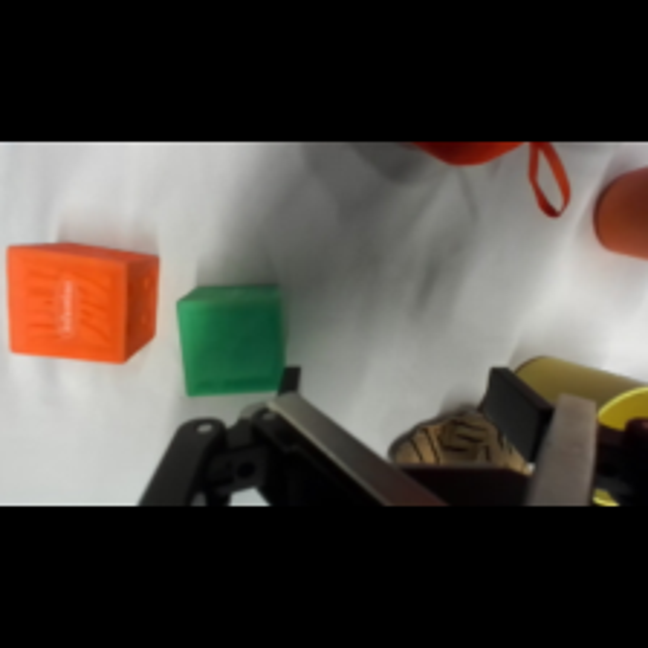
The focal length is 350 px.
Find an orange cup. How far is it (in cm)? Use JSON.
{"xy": [623, 209], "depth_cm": 22.8}
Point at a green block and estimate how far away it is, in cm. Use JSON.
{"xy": [232, 339], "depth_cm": 19.0}
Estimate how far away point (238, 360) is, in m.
0.193
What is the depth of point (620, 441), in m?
0.102
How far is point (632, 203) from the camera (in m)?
0.221
